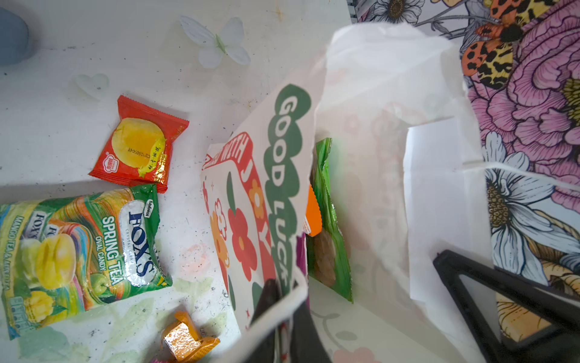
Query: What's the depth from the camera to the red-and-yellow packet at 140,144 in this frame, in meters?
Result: 0.262 m, roughly.
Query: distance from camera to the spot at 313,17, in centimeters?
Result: Looks like 44.2 cm.
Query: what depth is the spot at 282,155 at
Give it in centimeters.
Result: The depth is 8.2 cm.
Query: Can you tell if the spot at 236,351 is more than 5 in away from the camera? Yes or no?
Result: no
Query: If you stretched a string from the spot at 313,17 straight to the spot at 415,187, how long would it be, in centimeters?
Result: Around 43.1 cm, point to point.
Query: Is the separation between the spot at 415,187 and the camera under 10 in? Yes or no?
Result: yes
